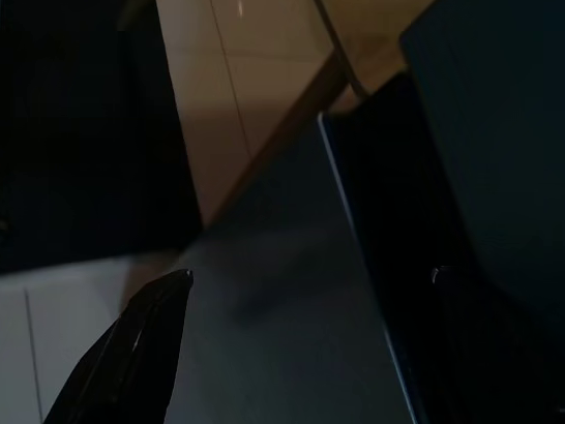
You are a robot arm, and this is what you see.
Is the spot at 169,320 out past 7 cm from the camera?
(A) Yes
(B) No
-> A
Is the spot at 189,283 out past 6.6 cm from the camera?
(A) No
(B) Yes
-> B
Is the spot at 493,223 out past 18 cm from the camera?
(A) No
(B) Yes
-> A
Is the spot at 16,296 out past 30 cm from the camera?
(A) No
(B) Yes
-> B
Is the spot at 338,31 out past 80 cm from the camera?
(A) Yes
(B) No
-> B
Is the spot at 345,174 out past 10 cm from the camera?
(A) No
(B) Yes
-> B
